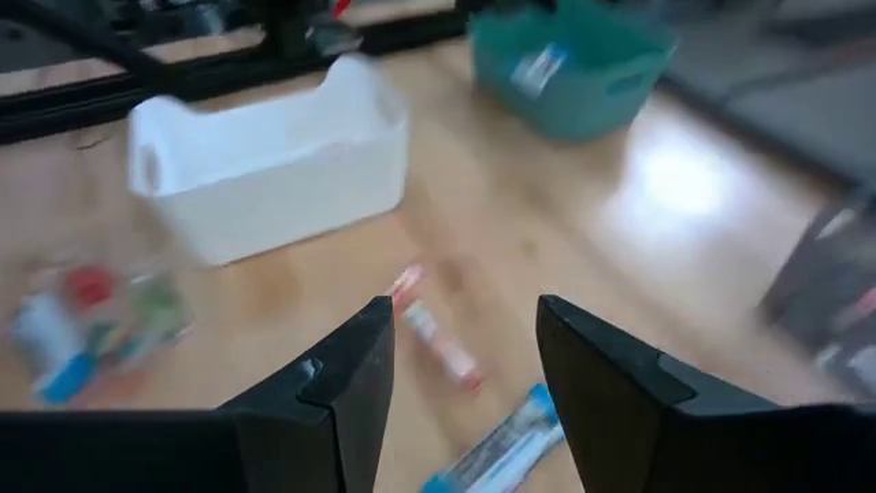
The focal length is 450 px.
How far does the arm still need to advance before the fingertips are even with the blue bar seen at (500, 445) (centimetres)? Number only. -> 9
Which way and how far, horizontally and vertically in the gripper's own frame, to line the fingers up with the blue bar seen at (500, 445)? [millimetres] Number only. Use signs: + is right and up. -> 24, -132
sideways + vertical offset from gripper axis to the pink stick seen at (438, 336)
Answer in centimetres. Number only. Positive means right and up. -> -1, -10
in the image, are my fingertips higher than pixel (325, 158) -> no
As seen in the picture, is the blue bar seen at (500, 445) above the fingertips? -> no
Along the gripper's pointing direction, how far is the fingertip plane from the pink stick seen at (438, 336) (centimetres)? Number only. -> 15
